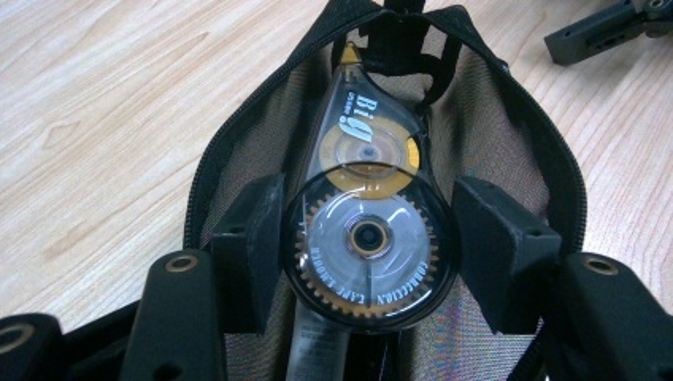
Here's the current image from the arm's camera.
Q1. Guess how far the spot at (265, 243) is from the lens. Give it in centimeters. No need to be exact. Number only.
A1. 8

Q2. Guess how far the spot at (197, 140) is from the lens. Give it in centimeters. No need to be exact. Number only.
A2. 18

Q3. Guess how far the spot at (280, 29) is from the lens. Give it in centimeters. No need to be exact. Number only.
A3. 22

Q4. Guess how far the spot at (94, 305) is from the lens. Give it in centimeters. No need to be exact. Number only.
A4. 15

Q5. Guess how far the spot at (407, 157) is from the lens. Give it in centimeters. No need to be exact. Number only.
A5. 10

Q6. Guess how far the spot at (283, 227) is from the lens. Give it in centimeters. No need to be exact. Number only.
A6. 9

